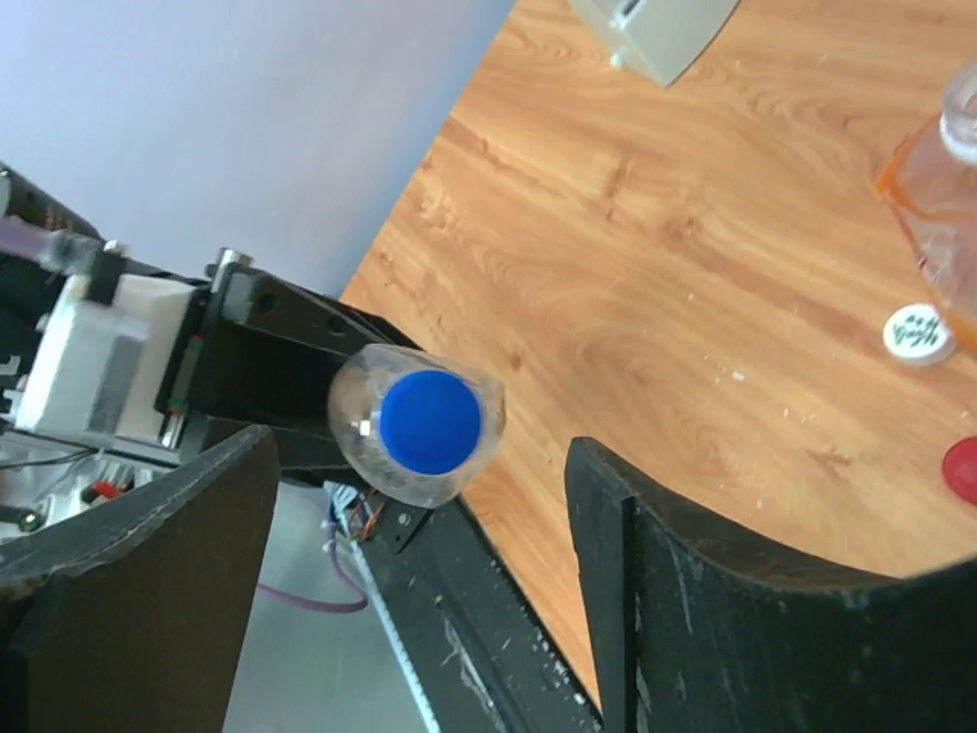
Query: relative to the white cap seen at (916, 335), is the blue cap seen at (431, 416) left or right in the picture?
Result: Left.
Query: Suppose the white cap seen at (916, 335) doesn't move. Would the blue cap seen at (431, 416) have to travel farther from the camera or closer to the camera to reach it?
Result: Farther.
